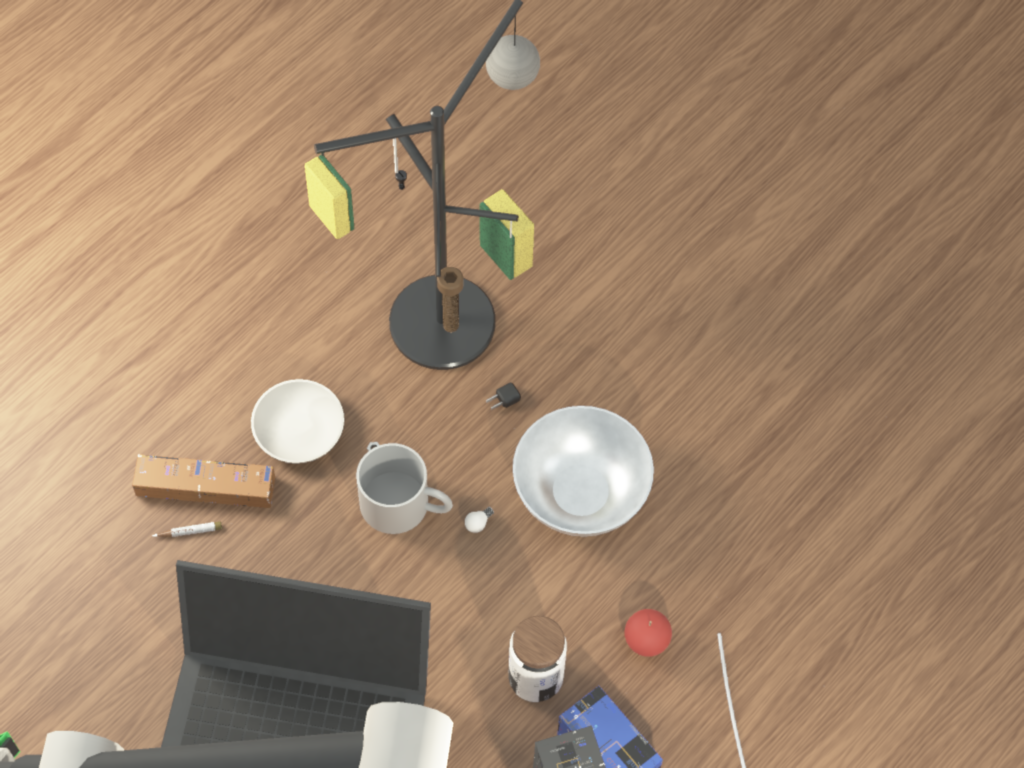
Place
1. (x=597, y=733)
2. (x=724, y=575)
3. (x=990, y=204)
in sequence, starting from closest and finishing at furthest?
1. (x=597, y=733)
2. (x=724, y=575)
3. (x=990, y=204)

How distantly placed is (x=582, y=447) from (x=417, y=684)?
0.401m

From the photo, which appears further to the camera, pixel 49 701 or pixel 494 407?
pixel 494 407

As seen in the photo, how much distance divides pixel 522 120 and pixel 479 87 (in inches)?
3.34

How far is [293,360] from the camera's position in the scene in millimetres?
2922

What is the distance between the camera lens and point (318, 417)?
2.879 meters

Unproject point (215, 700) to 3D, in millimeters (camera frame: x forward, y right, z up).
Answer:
(2686, -372, -397)

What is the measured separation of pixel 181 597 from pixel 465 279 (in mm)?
633

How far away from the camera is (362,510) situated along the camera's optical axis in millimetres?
2799

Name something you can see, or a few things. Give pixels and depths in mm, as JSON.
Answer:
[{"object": "sponge", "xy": [499, 236], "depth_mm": 2725}, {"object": "plug", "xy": [506, 396], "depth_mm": 2879}]

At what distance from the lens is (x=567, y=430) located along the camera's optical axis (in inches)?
111.89

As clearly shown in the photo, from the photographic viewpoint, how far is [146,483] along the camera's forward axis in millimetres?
2797

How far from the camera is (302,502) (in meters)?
2.826

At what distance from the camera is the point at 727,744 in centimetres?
268.4

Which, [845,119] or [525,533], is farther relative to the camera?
[845,119]

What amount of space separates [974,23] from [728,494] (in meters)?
0.873

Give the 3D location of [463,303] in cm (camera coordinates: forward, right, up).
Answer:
(295.1, -6.7, 11.1)

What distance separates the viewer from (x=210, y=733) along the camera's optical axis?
2666 mm
